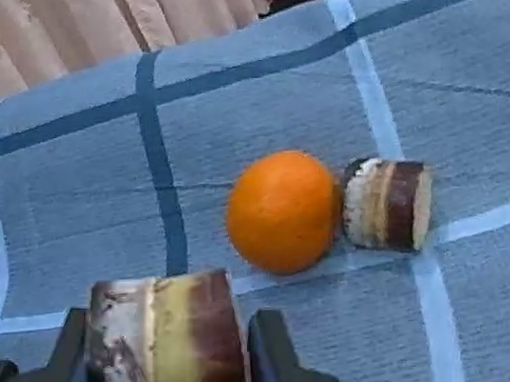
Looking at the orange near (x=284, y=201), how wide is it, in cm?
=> I'd put it at 4.7 cm.
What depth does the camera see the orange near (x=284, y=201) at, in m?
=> Its depth is about 0.215 m.
